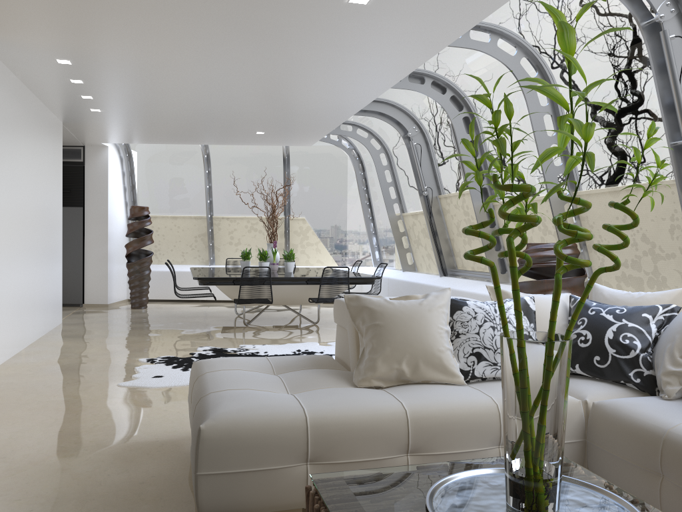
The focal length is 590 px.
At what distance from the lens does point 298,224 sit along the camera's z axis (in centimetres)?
1194

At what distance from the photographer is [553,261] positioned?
190 inches

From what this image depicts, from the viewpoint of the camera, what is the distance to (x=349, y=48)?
16.9 ft

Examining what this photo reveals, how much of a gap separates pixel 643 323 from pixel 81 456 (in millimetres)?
3149

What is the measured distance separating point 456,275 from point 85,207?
6.71 meters

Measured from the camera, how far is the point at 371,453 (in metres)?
2.57

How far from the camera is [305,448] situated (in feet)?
8.21

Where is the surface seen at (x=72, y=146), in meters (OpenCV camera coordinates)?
(-4.83, -1.97, 10.61)

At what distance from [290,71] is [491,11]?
2223 millimetres

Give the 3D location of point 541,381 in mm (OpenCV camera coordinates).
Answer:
(555, 345, 1632)

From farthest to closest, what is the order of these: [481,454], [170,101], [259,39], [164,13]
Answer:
[170,101], [259,39], [164,13], [481,454]

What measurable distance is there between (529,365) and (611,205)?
0.50 m

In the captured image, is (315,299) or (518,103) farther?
(315,299)

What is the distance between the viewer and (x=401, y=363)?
9.87 feet

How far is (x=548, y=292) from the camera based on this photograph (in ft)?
15.7

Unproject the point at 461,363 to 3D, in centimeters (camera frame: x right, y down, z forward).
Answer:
(64, 57, 313)

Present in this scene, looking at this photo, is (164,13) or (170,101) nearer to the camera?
(164,13)

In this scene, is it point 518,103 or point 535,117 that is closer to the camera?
point 535,117

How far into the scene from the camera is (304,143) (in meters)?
10.0

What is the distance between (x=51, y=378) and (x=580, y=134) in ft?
16.3

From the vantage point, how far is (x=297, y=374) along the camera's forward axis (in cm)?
324

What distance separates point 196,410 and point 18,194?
15.4 ft

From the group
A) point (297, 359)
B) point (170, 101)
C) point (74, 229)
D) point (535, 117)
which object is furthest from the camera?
point (74, 229)
